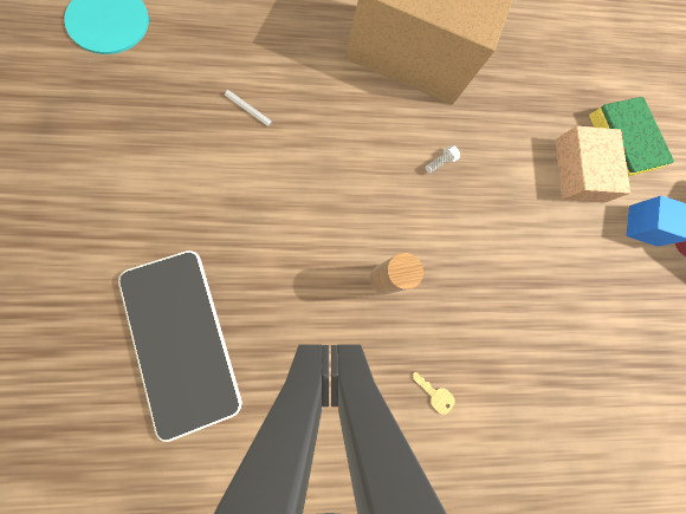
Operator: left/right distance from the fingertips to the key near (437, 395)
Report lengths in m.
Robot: Right: 0.105 meters.
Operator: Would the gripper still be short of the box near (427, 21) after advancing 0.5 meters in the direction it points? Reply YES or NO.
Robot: NO.
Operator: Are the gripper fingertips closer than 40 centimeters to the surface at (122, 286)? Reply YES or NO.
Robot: YES.
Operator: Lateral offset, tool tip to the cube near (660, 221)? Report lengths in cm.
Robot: Right: 34.5 centimeters.
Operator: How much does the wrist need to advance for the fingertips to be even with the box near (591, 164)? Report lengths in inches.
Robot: 11.8 inches.
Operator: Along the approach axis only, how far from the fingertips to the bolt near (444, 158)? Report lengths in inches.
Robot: 12.1 inches.
